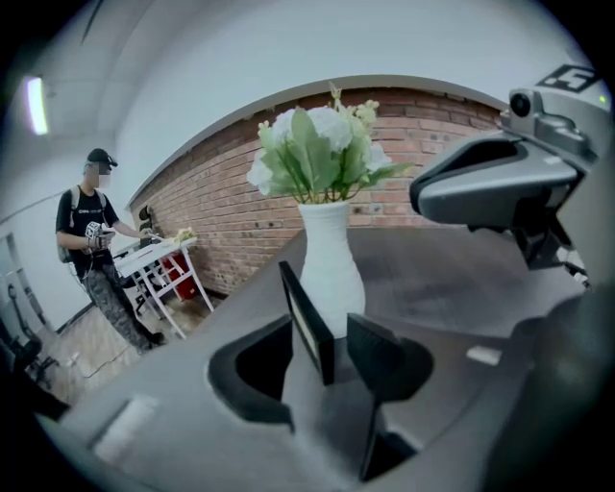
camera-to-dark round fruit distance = no dark round fruit in view
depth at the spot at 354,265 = 18 cm
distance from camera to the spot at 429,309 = 22 cm
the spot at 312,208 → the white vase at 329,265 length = 7 cm
